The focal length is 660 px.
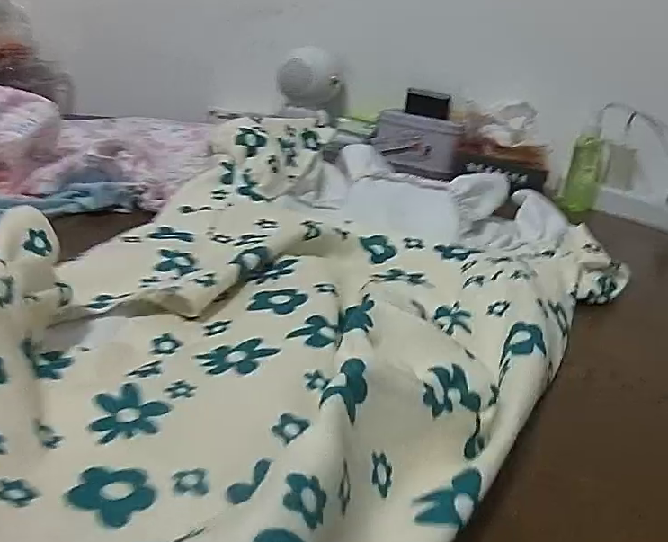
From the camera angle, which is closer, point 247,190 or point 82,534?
point 82,534

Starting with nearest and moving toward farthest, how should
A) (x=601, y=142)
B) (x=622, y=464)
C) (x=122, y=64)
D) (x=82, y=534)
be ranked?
(x=82, y=534) < (x=622, y=464) < (x=601, y=142) < (x=122, y=64)

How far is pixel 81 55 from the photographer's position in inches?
38.47

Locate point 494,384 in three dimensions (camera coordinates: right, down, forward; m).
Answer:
(0.067, 0.046, 0.270)

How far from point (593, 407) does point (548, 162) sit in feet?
1.808

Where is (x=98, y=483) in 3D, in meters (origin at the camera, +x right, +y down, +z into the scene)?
(-0.077, 0.066, 0.201)

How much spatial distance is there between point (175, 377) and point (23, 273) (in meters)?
0.080

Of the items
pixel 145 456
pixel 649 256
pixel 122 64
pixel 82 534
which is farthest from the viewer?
pixel 122 64

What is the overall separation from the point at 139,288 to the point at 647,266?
0.441 meters

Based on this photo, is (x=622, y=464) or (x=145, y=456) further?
(x=622, y=464)

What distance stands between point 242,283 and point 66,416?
0.129 m

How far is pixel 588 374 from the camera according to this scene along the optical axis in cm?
33.1

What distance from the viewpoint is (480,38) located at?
2.629ft

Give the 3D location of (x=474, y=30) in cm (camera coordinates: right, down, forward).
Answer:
(16.9, -31.0, 80.1)

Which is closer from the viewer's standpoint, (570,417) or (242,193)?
(570,417)

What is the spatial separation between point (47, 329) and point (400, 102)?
0.663 meters

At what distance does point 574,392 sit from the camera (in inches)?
12.17

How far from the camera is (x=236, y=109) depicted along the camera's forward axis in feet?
3.056

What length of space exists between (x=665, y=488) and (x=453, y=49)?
2.248ft

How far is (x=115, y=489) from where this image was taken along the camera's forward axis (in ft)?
0.653

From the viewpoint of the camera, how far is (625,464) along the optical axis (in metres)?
0.255

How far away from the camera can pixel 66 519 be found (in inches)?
7.23

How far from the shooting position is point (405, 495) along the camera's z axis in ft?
0.614
